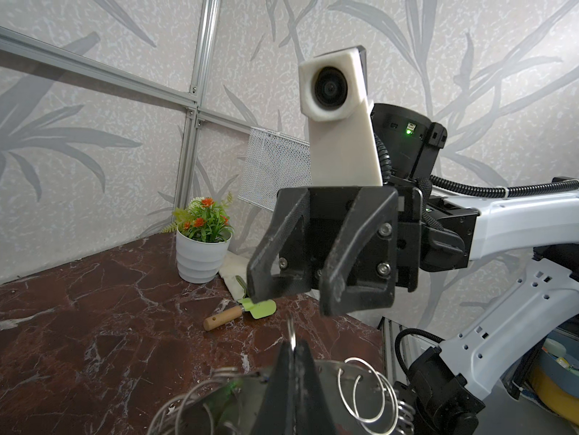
By what amount is the point at 113,127 deeper than the point at 546,226? Use a full sentence. The difference in camera distance, the point at 113,127 minus the point at 546,226, is 325 millimeters.
the point at 151,188 further than 1100 millimeters from cam
(yes/no) No
Give the range difference of the point at 45,50 relative to the point at 421,400. Use a full sentence. The range offset of the point at 45,50 beyond the point at 421,400 is 59 millimeters.
Let me know the depth of the point at 494,289. Use a full sentence. Seen from the camera, the point at 494,289 lies at a depth of 595 millimeters.
